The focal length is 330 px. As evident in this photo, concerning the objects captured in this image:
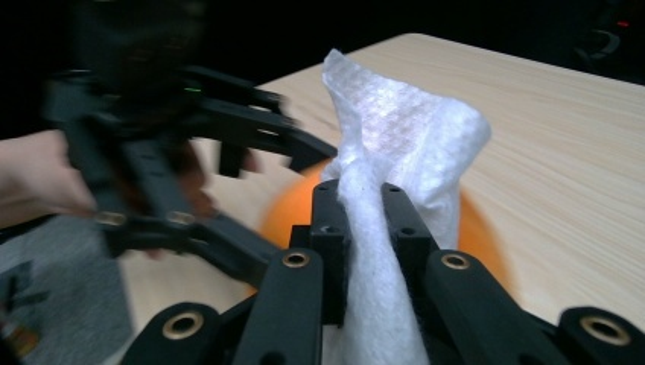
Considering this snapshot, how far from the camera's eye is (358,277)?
0.248ft

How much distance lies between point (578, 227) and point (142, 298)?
0.342 m

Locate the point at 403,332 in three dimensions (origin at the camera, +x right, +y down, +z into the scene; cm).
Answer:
(1.6, 3.0, 6.5)

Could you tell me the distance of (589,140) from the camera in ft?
1.098

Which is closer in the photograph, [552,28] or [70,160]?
[70,160]

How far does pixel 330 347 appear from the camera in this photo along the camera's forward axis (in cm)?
7.5

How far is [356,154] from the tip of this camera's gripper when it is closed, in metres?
0.020

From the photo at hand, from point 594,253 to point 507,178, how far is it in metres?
0.092

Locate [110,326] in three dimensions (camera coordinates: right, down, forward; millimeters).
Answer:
(-646, 438, 1003)

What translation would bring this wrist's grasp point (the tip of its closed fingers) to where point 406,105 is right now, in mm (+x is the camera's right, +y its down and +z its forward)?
(28, -42, 31)

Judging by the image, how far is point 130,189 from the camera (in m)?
0.140

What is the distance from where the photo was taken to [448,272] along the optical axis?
0.065m

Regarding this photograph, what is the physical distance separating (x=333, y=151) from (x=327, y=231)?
96 millimetres

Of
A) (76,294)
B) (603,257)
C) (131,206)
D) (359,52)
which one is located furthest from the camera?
(76,294)

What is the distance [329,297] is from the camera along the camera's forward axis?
0.251 feet

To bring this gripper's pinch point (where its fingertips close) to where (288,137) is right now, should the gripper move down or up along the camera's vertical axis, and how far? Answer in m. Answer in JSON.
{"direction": "up", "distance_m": 0.032}

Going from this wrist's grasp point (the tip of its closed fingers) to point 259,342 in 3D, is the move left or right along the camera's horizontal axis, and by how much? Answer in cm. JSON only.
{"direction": "left", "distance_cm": 1.8}

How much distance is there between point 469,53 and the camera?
1.780 feet

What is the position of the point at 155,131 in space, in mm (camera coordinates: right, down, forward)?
(-77, -24, 154)

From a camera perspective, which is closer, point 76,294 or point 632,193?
point 632,193

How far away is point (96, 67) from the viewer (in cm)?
13.0

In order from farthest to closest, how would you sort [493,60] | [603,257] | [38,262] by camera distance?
[38,262], [493,60], [603,257]

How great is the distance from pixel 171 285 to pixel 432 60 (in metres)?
0.498

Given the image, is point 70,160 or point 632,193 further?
point 632,193

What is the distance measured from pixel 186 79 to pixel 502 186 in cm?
27.3

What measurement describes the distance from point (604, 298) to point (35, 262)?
64.53 inches

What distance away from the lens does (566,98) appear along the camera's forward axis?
1.321ft
